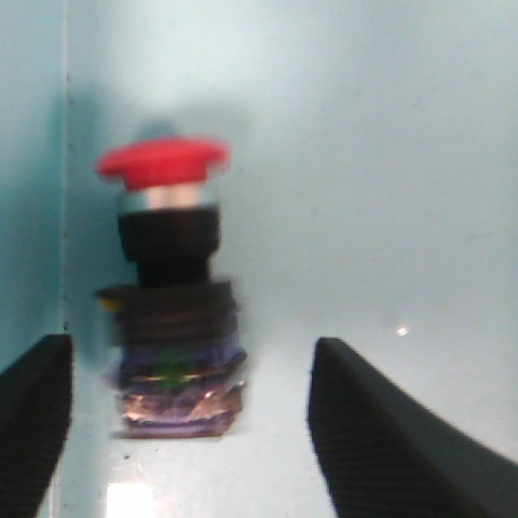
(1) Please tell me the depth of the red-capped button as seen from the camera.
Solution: about 16 centimeters
